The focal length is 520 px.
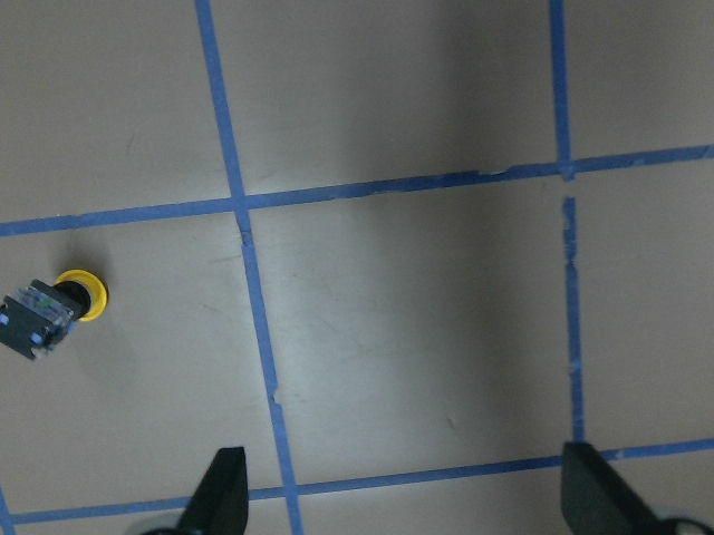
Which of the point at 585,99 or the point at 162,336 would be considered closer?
the point at 585,99

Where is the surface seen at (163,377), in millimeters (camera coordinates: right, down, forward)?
(-155, 85, 407)

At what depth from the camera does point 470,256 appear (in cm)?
39.0

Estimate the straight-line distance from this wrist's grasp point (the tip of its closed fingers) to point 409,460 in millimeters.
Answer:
287

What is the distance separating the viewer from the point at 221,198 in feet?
1.24

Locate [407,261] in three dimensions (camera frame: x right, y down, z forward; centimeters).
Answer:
(3.6, -0.6, 39.0)

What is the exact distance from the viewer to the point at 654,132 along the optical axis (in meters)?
0.37

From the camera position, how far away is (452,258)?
0.39 metres

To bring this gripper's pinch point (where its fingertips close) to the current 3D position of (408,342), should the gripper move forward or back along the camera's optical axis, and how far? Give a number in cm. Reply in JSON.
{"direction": "forward", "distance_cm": 24.4}

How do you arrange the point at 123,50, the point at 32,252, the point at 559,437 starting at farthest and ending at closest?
the point at 559,437 → the point at 32,252 → the point at 123,50

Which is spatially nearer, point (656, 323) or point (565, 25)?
point (565, 25)

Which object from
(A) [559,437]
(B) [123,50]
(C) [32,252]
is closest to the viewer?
(B) [123,50]

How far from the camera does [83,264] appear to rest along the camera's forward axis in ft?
1.27

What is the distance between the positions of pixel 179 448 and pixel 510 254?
306mm

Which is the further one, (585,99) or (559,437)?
(559,437)

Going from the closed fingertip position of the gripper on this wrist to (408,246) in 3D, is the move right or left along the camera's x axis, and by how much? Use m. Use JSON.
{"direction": "right", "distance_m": 0.024}

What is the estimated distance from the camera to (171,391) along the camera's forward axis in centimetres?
41.0

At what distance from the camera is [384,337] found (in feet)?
1.32

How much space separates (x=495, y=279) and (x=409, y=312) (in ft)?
0.23

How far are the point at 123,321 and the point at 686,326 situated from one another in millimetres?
438

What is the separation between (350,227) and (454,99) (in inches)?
4.60

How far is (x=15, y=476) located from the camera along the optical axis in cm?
42.5

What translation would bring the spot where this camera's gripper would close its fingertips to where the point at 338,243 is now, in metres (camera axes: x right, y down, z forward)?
(-0.029, -0.077, 0.226)

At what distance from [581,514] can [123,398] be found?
1.225 feet

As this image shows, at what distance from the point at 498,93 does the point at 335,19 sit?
0.405ft

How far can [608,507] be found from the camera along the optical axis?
11.7cm

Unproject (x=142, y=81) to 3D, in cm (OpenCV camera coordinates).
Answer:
(-15.1, -13.0, 35.8)
